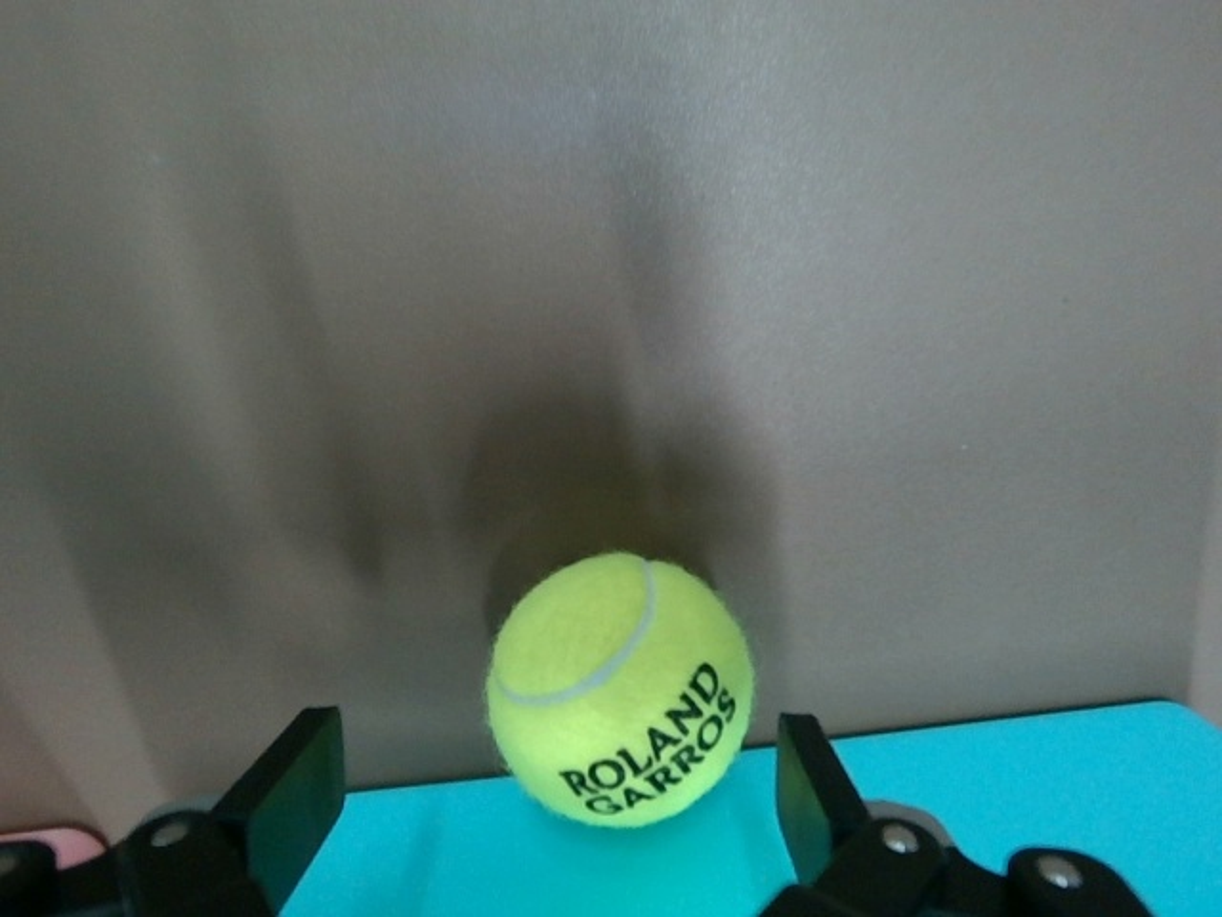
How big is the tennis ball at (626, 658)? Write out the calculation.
Physical size ≈ 6.2 cm
Opposite edges: (588, 823), (649, 563)
Apparent size = √((649 - 588)² + (823 - 563)²) = 267 px
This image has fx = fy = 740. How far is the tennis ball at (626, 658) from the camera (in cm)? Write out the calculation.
Distance = focal length · physical size / apparent size = 740 · 6.2 / 267 = 17.2 cm
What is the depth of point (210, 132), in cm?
18.0
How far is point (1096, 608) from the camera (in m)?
0.222
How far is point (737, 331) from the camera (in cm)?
19.6
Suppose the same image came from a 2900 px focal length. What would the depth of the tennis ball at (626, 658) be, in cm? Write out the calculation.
Distance = focal length · physical size / apparent size = 2900 · 6.2 / 267 = 67.3 cm
